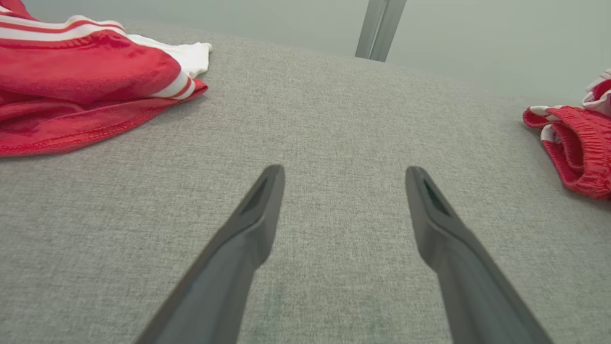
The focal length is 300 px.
depth of the metal post: 0.603 m
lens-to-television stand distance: Not found
pixel <313, 86> distance to camera: 0.287 m
